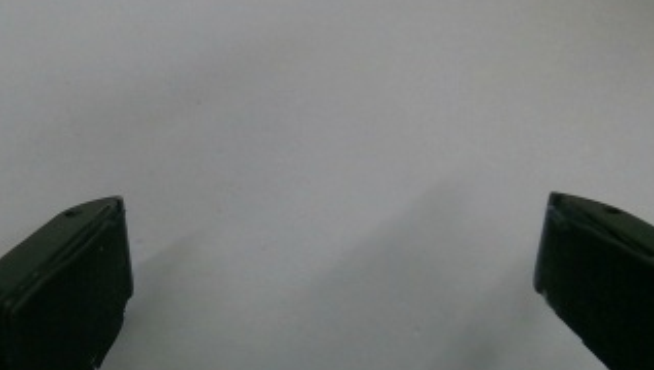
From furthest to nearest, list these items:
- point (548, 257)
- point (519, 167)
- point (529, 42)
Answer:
point (529, 42), point (519, 167), point (548, 257)

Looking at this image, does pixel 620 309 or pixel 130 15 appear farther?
pixel 130 15

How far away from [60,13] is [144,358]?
115 mm

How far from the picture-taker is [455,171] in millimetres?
134

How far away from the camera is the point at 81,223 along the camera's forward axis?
70mm

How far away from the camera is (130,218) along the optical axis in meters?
0.111

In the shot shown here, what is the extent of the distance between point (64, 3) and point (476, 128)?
0.141 metres

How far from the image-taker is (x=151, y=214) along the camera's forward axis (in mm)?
112

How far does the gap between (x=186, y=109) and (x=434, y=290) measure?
3.38 inches

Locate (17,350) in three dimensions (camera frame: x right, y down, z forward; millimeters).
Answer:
(-40, 21, 53)

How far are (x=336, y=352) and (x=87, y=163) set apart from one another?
0.269 ft

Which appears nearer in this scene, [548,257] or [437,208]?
[548,257]

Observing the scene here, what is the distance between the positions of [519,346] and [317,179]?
0.065 meters

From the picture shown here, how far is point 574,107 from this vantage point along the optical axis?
15.3cm

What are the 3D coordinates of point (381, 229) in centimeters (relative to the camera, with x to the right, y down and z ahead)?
(1.4, 1.2, 12.1)

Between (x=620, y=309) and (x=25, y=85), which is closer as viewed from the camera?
(x=620, y=309)

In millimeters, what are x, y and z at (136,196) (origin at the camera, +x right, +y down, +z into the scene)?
(-51, 3, 114)

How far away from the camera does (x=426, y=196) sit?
0.128m

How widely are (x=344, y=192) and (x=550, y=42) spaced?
0.100 m

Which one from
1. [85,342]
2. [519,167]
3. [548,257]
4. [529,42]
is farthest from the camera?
[529,42]

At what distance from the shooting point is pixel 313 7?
15.7cm

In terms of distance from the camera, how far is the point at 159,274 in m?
0.106

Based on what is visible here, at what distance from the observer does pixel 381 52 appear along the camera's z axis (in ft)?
0.498
